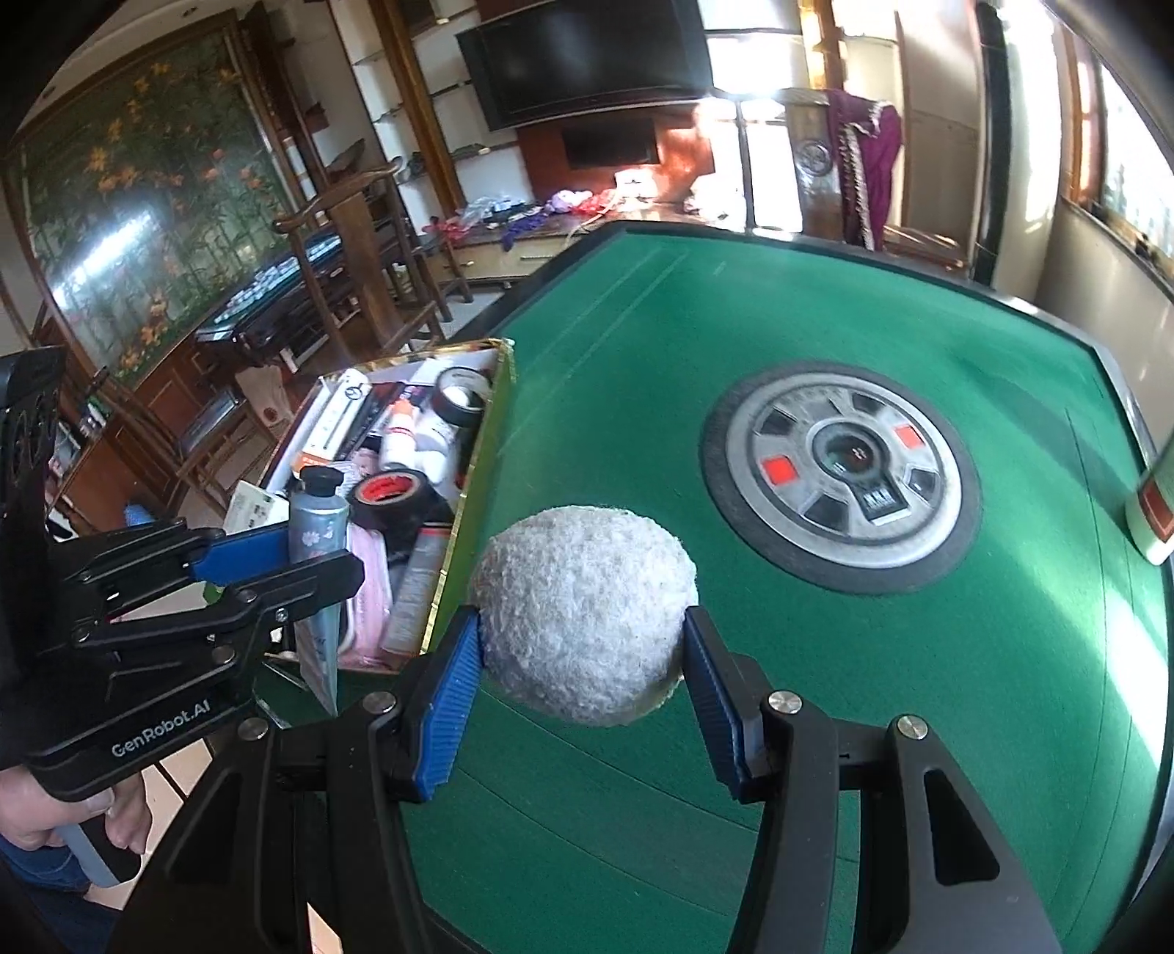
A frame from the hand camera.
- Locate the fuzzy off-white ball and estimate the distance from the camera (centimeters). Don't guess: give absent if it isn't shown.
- (582,609), 9 cm
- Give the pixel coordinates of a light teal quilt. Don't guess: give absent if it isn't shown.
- absent
